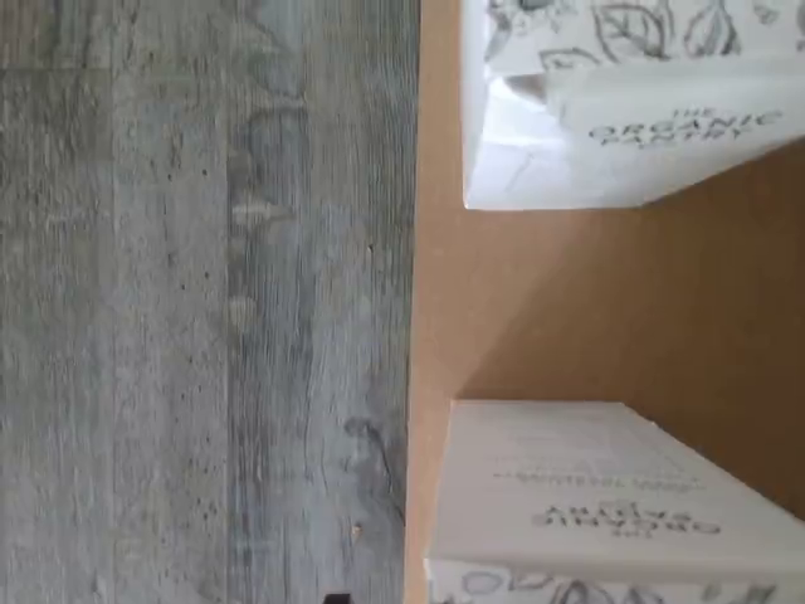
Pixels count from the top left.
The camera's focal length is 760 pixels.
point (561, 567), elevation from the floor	26cm
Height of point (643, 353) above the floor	7cm
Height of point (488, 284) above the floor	7cm
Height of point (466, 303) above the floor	7cm
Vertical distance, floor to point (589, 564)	26cm
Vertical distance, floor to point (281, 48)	0cm
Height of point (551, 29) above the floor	26cm
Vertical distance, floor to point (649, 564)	26cm
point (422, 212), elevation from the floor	7cm
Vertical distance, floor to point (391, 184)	0cm
